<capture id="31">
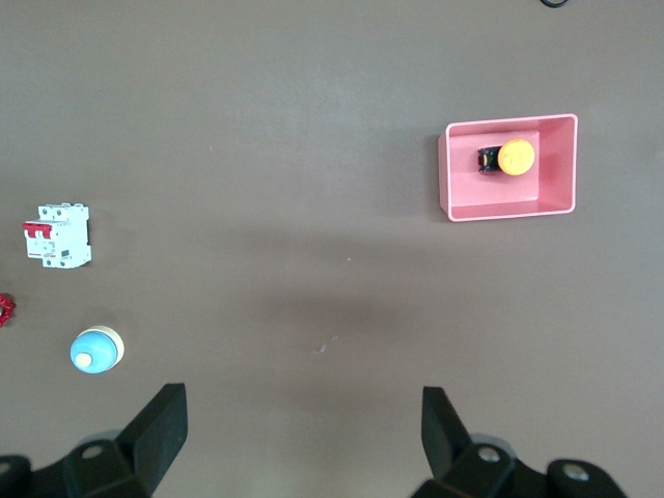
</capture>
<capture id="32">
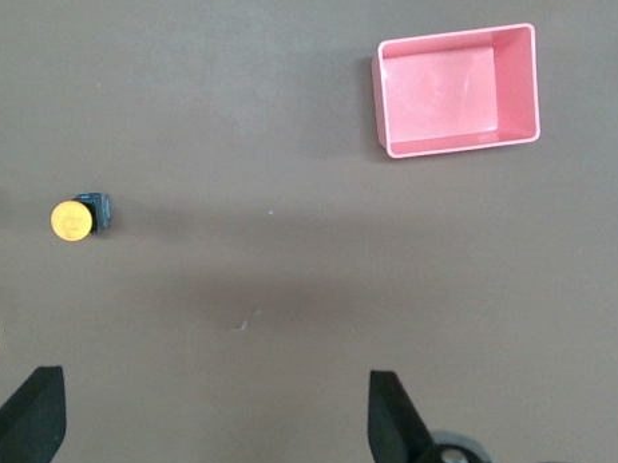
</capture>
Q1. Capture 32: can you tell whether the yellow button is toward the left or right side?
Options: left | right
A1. left

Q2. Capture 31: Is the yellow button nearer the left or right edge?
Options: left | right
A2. right

